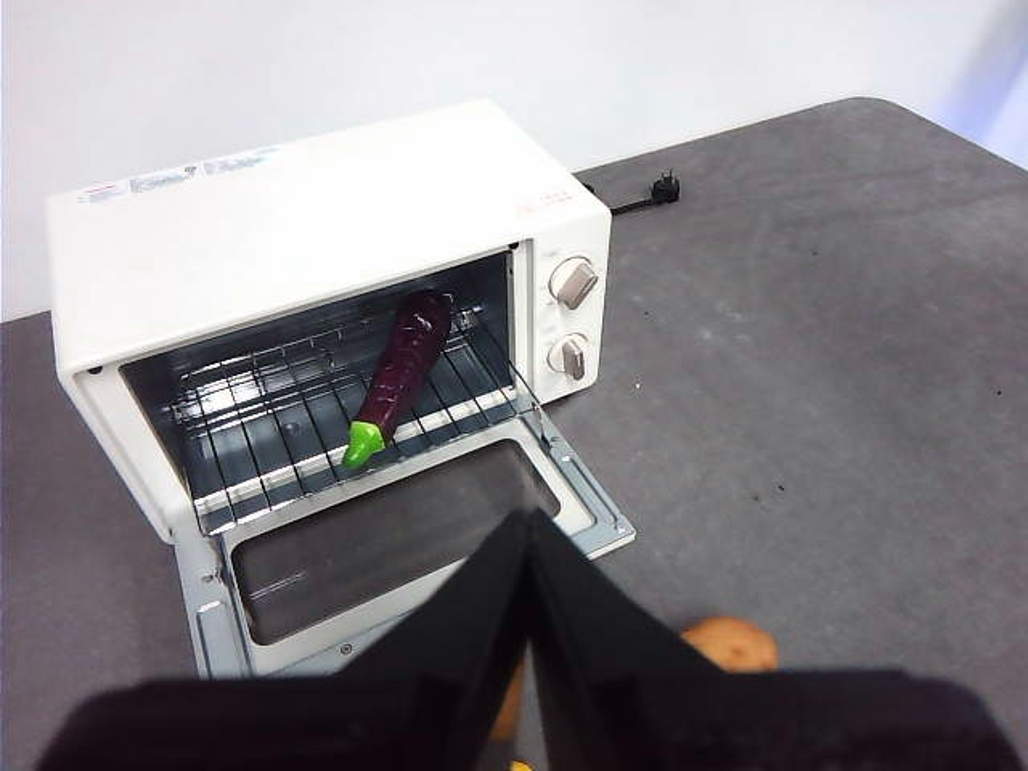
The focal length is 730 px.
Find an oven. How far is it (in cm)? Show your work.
Location: (307, 193)
Endpoints: (106, 452), (601, 341)
Span in the image = √((601 - 106)² + (452 - 341)²) = 507 px
True span ≈ 36.1 cm
Distance from the camera = focal length × true span / span in the image = 730 × 36.1 / 507 = 52.0 cm
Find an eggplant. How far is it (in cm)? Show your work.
Location: (399, 378)
Endpoints: (374, 371), (417, 390)
Span in the image = √((417 - 374)² + (390 - 371)²) = 47 px
True span ≈ 3.4 cm
Distance from the camera = focal length × true span / span in the image = 730 × 3.4 / 47 = 52.8 cm
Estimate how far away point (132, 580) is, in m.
0.543
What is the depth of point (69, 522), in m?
0.579
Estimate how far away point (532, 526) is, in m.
0.121
